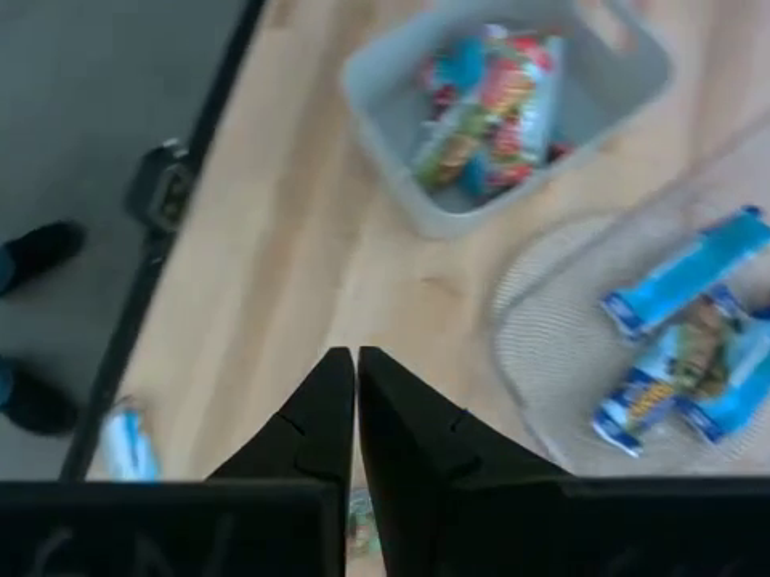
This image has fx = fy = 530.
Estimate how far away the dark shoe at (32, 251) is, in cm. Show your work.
Real span ≈ 10.6 cm
Edges: (23, 235), (44, 273)
Span in the image = √((44 - 23)² + (273 - 235)²) = 43 px
Distance from the camera = focal length · real span / span in the image = 530 · 10.6 / 43 = 130.7 cm
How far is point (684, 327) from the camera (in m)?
0.35
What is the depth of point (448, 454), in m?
0.06
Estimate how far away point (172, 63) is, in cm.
142.4
